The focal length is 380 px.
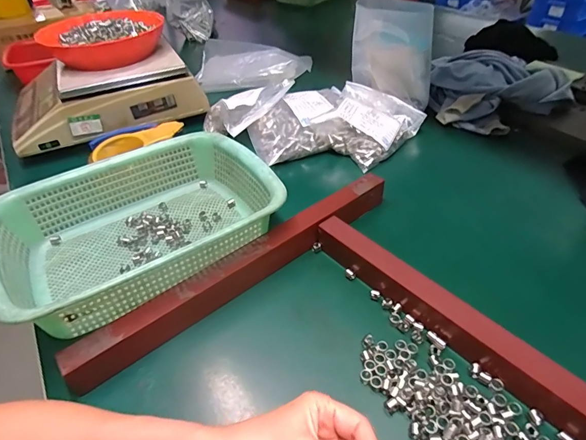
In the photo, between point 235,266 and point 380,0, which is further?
point 380,0

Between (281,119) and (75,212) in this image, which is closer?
(75,212)

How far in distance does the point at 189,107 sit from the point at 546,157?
59.9 centimetres

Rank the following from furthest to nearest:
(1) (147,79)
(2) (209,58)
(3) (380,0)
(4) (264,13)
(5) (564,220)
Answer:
(4) (264,13)
(2) (209,58)
(1) (147,79)
(3) (380,0)
(5) (564,220)

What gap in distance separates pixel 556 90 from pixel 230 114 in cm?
53.7

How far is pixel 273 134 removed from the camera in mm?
631

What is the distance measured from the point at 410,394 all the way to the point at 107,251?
1.226ft

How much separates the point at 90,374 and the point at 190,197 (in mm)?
271

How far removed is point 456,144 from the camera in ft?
2.147

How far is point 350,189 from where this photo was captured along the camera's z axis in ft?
1.611

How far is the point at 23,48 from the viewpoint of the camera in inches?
36.56

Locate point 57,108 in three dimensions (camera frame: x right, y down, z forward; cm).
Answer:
(-37.4, -17.6, 60.9)

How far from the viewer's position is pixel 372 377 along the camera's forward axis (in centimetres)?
33.2

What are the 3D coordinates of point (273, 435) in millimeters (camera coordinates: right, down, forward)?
(-12, 131, 233)

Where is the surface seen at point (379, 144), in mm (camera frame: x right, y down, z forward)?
(132, -116, 586)

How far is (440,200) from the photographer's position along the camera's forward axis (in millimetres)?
594

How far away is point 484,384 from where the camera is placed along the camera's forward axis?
1.073 ft

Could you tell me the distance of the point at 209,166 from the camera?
0.558 meters

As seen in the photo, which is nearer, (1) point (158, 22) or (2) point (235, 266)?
(2) point (235, 266)

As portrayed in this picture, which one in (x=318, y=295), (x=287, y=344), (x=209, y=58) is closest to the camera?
(x=287, y=344)

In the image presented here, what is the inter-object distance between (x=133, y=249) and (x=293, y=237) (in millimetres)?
204

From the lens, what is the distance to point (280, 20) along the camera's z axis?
1.422 m

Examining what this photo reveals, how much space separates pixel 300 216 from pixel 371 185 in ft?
0.358
